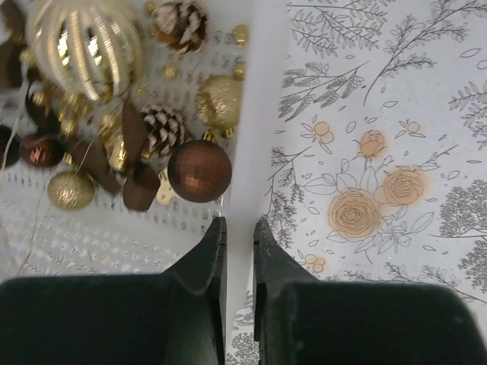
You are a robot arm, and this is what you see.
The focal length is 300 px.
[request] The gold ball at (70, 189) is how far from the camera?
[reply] 250 millimetres
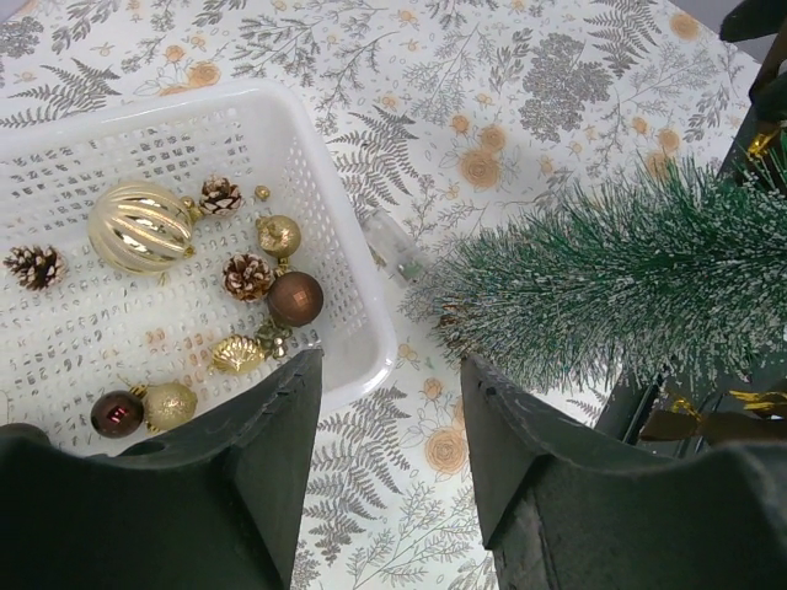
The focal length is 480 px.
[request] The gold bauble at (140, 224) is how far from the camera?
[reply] 364 millimetres
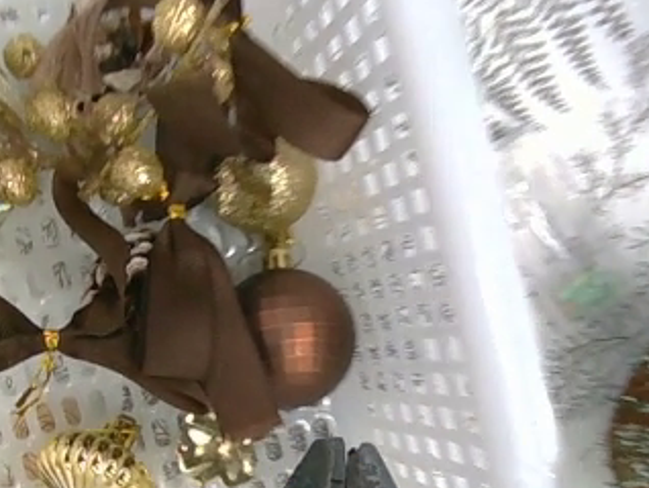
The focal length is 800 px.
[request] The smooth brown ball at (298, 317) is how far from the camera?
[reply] 252 millimetres
